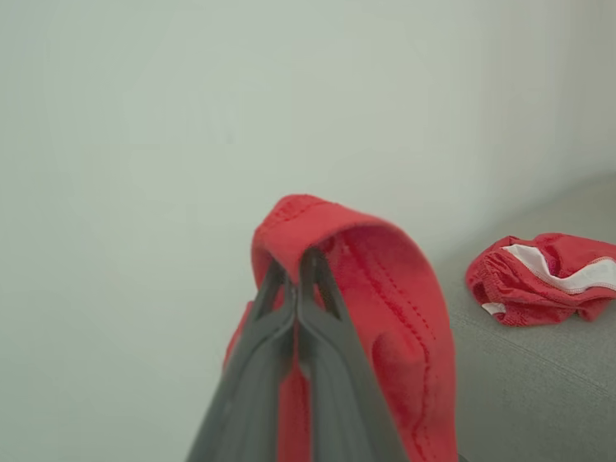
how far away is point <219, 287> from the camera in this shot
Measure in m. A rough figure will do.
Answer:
0.61 metres.
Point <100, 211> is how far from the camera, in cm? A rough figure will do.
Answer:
49 centimetres.
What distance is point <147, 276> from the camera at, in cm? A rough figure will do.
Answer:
54 centimetres.
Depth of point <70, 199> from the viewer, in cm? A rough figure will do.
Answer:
46 centimetres.
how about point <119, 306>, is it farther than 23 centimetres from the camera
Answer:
Yes.
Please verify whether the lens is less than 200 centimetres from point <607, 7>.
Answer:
Yes.
